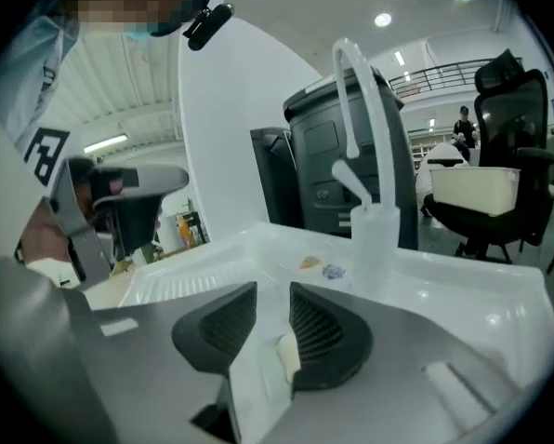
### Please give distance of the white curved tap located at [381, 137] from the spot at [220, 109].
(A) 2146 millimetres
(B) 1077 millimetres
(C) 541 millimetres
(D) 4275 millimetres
(C) 541 millimetres

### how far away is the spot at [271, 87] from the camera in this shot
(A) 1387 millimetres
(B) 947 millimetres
(A) 1387 millimetres

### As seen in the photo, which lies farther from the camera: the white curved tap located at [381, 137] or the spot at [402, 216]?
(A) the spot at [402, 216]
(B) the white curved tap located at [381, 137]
(A) the spot at [402, 216]

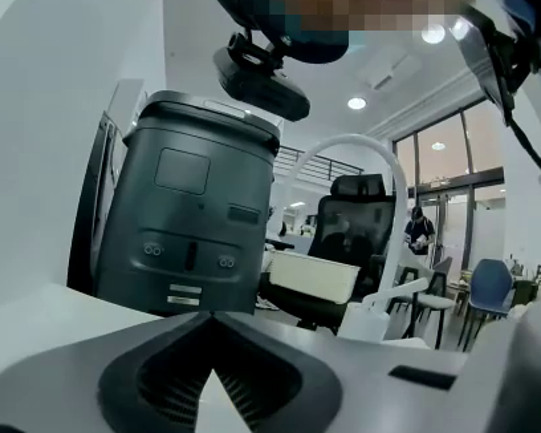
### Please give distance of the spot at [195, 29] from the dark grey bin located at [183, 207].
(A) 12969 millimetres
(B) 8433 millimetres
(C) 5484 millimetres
(C) 5484 millimetres

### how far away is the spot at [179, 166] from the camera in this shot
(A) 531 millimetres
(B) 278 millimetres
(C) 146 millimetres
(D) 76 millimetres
(A) 531 millimetres

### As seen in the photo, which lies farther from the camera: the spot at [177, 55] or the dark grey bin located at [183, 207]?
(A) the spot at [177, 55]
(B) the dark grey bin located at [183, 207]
(A) the spot at [177, 55]

